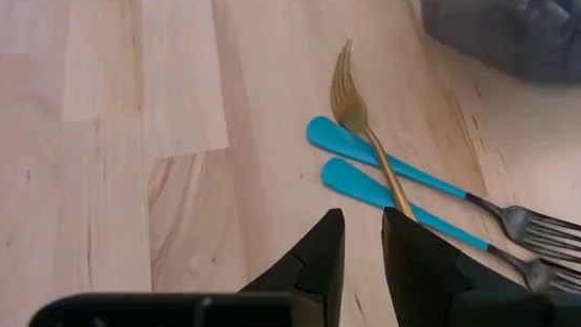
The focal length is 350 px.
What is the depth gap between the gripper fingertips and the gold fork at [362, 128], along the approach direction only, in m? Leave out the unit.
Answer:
0.107
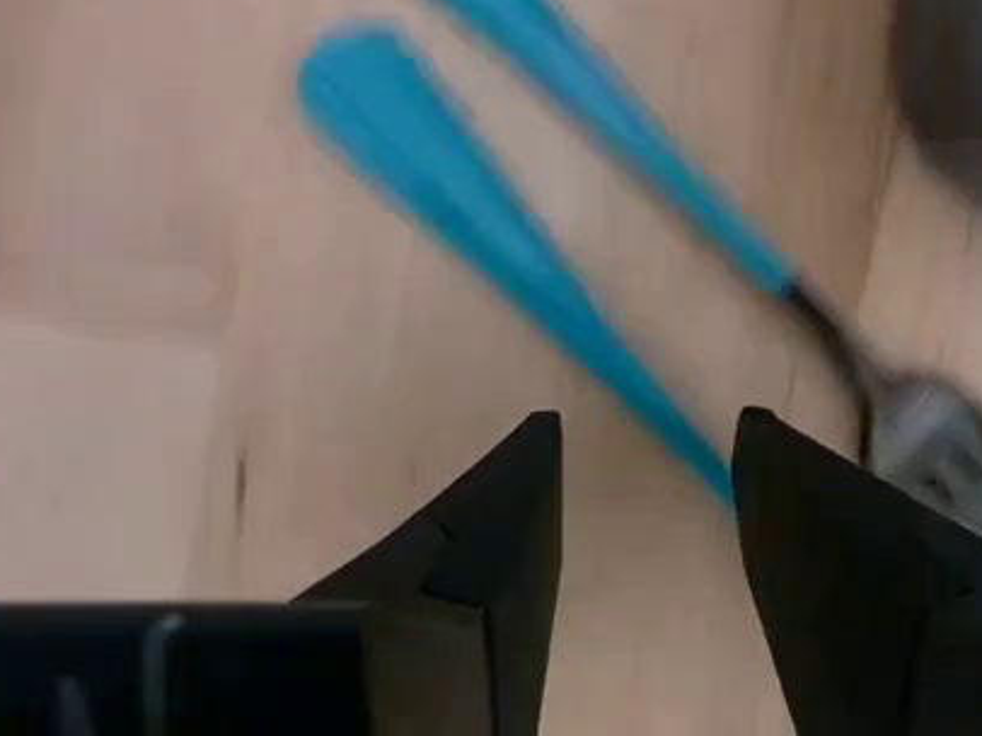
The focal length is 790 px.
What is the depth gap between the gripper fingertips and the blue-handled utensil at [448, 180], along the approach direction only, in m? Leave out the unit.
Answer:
0.018
